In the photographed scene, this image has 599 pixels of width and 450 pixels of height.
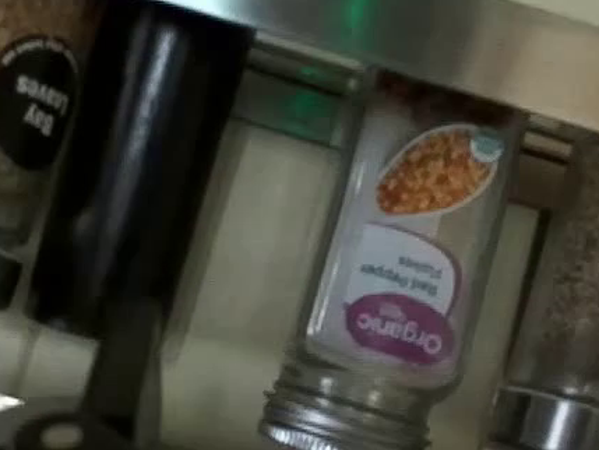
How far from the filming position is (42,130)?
9.14 inches

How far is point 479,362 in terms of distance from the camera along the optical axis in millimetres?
311

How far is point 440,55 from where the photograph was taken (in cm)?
23.5

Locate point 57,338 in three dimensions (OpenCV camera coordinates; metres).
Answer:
(-0.071, 0.034, 0.297)

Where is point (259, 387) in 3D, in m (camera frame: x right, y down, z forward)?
(-0.012, 0.048, 0.304)

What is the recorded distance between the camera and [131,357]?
0.134 m

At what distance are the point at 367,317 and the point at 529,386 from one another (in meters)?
0.044

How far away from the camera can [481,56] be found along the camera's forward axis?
23.6 cm

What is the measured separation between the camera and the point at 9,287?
9.06 inches

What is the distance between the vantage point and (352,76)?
0.254 meters

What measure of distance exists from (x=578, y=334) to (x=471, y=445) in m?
0.073

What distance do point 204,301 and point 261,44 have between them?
0.086 meters

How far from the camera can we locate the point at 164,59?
0.244 m

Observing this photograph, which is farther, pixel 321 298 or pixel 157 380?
pixel 321 298

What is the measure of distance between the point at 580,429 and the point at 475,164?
6.7 centimetres

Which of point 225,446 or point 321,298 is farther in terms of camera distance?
point 225,446

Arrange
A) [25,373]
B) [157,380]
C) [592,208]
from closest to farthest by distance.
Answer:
[157,380]
[592,208]
[25,373]

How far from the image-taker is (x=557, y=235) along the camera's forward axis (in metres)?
0.264

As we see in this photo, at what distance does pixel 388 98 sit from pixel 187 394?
110 millimetres

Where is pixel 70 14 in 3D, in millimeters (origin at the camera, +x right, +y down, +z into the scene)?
(-53, -49, 236)

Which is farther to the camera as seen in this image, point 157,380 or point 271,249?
point 271,249

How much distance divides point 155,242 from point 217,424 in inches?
3.21

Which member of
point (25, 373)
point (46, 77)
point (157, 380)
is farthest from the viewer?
point (25, 373)
